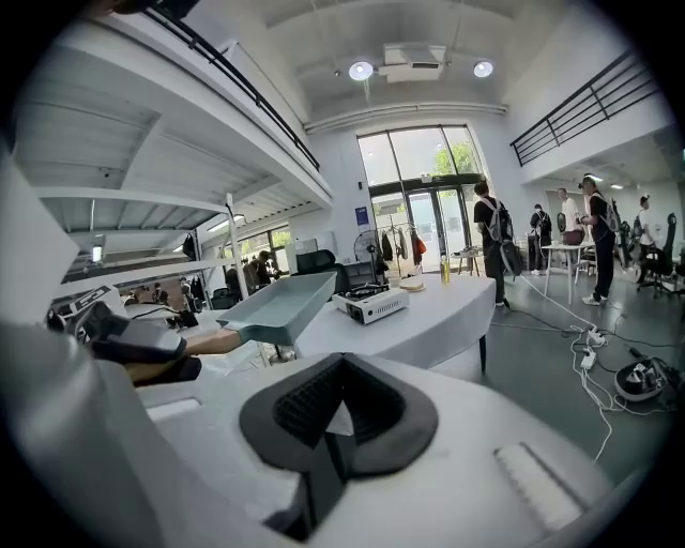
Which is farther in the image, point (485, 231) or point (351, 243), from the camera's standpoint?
point (351, 243)

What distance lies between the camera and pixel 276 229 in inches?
180.60

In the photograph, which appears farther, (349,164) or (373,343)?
(349,164)

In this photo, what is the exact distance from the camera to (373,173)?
3862 mm

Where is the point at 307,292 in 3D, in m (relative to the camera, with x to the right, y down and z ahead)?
(-0.078, 0.040, 0.355)

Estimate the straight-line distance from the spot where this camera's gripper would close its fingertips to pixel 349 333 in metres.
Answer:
0.49

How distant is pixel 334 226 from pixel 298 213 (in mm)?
1082

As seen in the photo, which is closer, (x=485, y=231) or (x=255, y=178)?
(x=485, y=231)

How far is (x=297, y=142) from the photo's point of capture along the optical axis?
2.69 metres

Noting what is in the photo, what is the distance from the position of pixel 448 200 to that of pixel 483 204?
267.5 centimetres

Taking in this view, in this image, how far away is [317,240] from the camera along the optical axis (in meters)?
3.98

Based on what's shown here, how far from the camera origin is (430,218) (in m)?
3.82

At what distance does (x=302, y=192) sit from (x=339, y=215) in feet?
4.65

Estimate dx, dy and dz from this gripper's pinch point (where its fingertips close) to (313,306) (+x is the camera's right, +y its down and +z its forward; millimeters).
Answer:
(-38, -5, 132)

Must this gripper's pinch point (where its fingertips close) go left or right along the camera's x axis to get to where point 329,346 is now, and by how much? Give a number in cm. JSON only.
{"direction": "left", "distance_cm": 3.9}

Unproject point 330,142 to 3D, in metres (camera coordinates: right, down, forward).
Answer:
(-0.348, -3.629, 3.723)

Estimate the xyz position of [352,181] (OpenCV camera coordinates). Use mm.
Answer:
(252, -2412, 3833)

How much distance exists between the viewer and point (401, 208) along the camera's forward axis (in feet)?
12.78

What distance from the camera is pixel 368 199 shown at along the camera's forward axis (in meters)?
3.85

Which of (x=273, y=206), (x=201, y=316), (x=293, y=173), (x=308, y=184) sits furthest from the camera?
(x=273, y=206)

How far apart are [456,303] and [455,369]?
87.2 centimetres

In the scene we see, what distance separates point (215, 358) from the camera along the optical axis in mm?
1028

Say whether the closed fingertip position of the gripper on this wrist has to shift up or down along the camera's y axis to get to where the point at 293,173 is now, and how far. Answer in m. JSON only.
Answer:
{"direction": "up", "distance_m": 1.542}

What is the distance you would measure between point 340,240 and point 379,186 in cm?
175.7

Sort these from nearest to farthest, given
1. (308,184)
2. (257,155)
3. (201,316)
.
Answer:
(201,316), (257,155), (308,184)

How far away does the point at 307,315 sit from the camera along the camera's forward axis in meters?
0.23

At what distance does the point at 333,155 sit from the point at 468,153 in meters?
3.72
